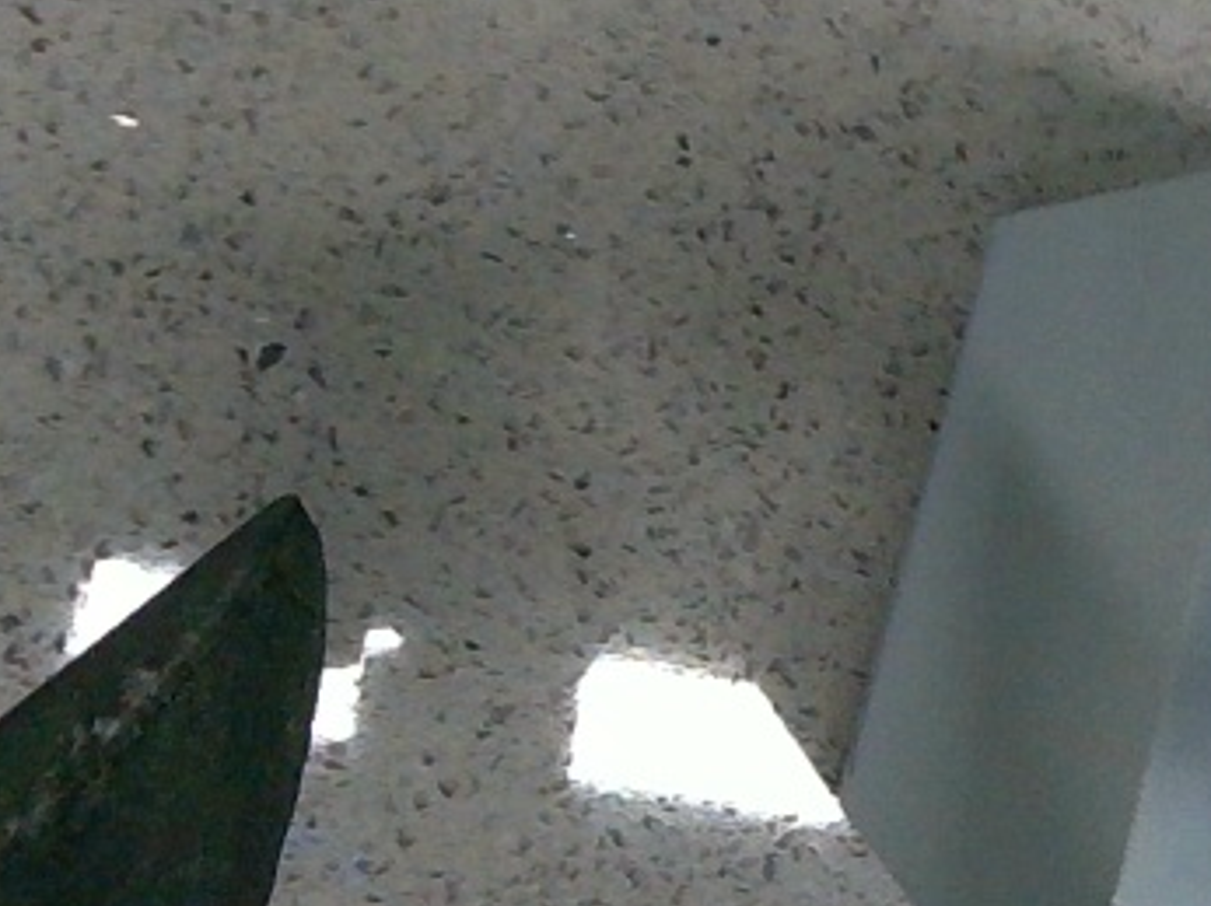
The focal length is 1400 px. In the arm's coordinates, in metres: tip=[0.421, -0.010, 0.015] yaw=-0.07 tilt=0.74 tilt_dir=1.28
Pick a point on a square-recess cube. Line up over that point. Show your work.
Square-recess cube: pixel (1198, 778)
Where the gripper would land: (684, 546)
Gap right in the picture ≈ 0.036 m
Gap up in the picture ≈ -0.021 m
Picture right, in the arm's axes = (cos(yaw), sin(yaw)) = (cos(-0.07), sin(-0.07)) = (0.998, -0.070)
Picture up, in the arm's axes = (-sin(yaw), cos(yaw)) = (0.070, 0.998)
Move = gap right * picture right + gap up * picture up = 0.036 * (0.998, -0.070) + (-0.021) * (0.070, 0.998) = (0.034, -0.023) m
Goal = tip + move = (0.421, -0.010) + (0.034, -0.023) = (0.455, -0.033) m
Distance to move = sqrt(0.034^2 + (-0.023)^2) = 0.041 m
Lined up before moving (within 0.02 m)? 0.041 >= 0.02, so no
